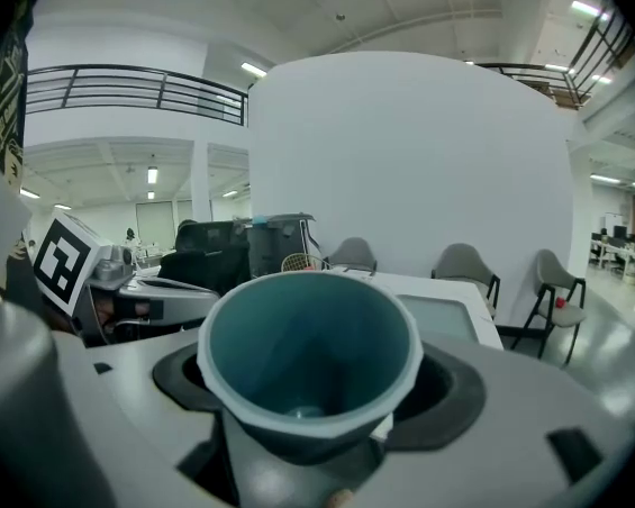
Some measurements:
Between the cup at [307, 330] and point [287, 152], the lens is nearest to the cup at [307, 330].
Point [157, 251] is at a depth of 4.69m.
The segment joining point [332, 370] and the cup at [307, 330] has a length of 0.04m.
